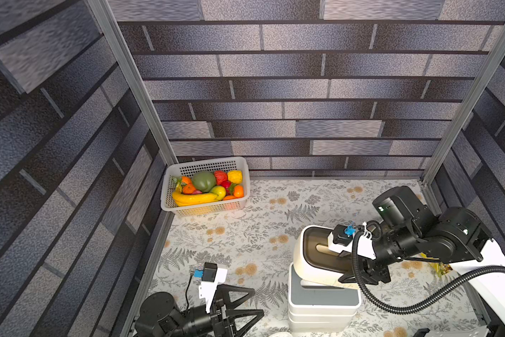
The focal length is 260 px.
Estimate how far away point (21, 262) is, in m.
0.527
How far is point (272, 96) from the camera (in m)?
0.966
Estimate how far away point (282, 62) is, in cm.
87.5
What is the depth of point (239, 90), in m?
0.946
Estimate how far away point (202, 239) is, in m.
1.028
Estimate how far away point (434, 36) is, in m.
0.818
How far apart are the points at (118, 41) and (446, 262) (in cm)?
104.5
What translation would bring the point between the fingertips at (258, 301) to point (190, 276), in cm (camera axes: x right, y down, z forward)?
-13.0, -7.2, -5.3
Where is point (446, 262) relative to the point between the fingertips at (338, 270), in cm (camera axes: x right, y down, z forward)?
14.2, -5.6, -16.6
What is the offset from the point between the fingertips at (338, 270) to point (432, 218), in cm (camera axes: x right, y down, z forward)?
14.1, -12.5, -12.7
